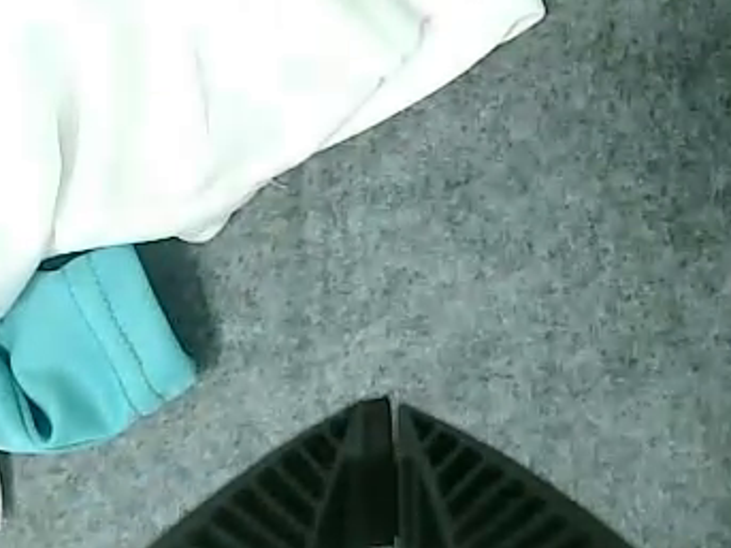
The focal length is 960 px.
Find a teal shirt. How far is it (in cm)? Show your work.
Position in the image: (84, 357)
Opposite edges: (23, 294), (114, 436)
Span in pixels = √((114 - 23)² + (436 - 294)²) = 169 px
Real span ≈ 4.2 cm
Distance from the camera = focal length · real span / span in pixels = 960 · 4.2 / 169 = 23.9 cm
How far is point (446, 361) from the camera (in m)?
0.251
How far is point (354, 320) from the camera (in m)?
0.253
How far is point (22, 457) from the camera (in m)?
0.262
